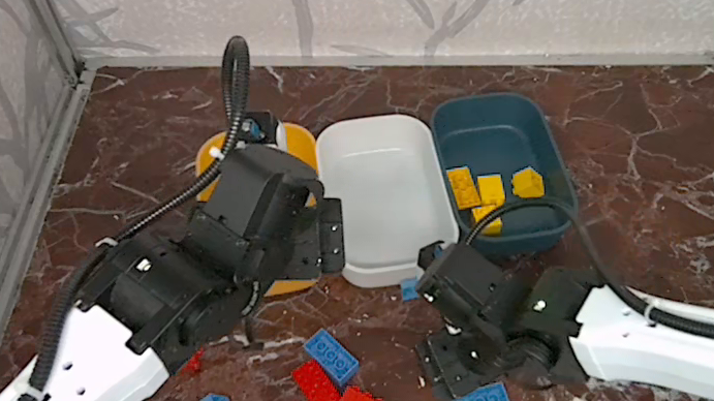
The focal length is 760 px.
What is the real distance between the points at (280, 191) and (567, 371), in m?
0.272
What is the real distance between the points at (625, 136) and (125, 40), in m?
0.806
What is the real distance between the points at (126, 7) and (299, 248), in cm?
69.5
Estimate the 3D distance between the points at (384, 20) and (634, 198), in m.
0.469
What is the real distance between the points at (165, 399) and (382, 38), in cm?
62.8
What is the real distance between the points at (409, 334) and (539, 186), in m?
0.282
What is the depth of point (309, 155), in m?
1.044
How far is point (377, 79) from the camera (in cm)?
121.2
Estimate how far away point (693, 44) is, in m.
1.266
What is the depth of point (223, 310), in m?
0.510
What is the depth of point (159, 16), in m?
1.204
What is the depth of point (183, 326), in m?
0.482
